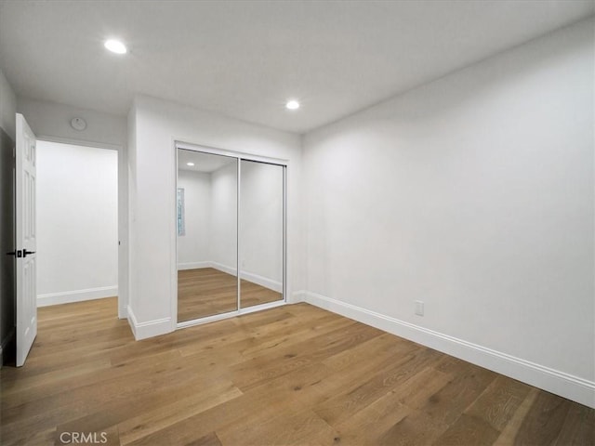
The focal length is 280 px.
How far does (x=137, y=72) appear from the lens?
2508 millimetres

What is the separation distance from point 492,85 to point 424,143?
0.67m

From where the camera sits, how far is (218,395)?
1971 mm

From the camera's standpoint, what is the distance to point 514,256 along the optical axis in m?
2.19

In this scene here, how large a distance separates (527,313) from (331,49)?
100 inches

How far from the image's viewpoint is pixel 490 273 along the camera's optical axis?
7.62ft

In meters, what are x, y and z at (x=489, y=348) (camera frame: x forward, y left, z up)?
(2.32, -1.60, -1.05)

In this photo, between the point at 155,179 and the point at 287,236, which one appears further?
the point at 287,236

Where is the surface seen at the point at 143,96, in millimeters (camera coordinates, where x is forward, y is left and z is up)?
(2943, 1624, 1339)

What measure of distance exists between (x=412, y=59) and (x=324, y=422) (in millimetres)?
2791

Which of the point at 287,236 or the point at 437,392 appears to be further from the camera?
the point at 287,236

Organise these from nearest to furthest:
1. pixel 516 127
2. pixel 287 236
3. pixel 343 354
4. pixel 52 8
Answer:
1. pixel 52 8
2. pixel 516 127
3. pixel 343 354
4. pixel 287 236

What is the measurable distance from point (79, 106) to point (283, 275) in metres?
3.30

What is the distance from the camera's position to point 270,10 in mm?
1804

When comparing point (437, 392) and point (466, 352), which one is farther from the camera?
point (466, 352)

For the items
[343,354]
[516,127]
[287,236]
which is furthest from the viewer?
[287,236]

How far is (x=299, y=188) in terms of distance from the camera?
4270mm

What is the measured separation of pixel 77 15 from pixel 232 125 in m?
1.86

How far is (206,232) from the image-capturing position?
3.84m

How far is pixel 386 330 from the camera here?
3.09 m

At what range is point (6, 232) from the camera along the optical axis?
2.62m

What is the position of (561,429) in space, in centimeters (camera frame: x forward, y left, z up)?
(166, -157, -123)

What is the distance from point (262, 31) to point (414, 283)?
2608 mm
